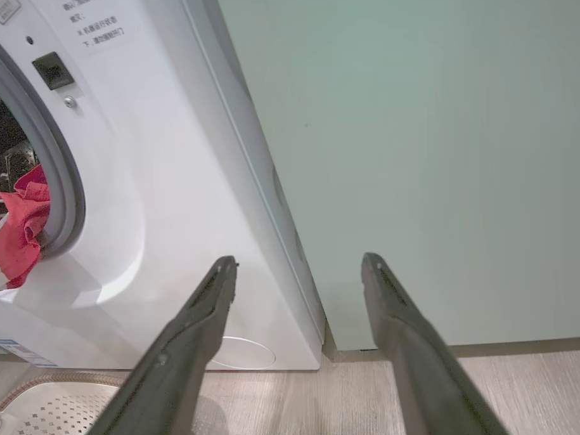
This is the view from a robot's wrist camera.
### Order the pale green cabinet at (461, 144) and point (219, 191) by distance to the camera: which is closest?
pale green cabinet at (461, 144)

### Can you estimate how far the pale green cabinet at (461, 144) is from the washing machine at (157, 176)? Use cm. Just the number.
23.1

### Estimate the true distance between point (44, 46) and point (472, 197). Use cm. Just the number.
33.3

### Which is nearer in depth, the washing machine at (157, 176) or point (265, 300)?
washing machine at (157, 176)

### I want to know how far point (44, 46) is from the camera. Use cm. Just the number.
20.9

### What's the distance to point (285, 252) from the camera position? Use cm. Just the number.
32.4

